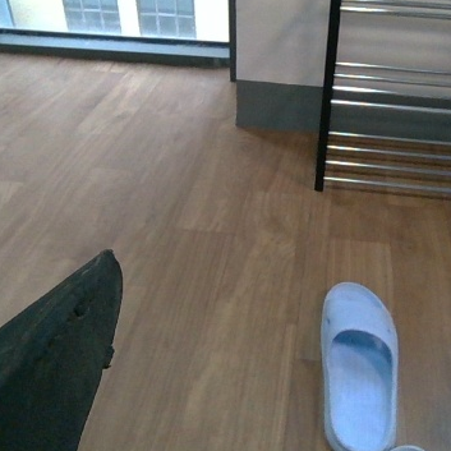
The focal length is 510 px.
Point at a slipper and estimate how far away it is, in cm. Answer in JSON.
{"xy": [359, 339], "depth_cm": 65.1}
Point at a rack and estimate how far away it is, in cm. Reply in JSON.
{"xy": [359, 160], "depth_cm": 103.8}
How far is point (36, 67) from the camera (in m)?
1.481
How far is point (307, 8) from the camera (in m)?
0.964
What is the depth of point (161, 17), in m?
1.828
